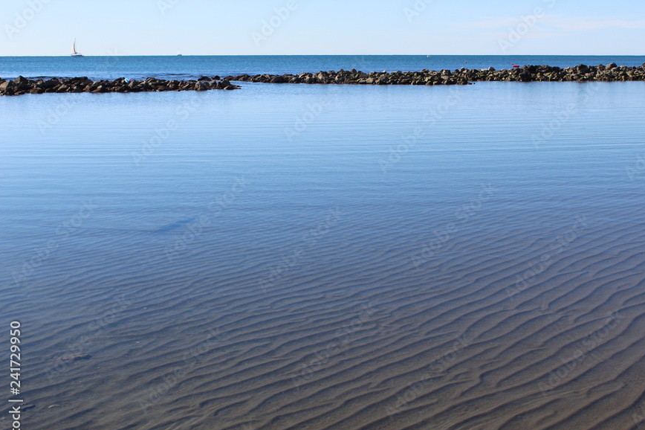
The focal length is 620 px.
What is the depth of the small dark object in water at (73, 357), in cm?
527.0
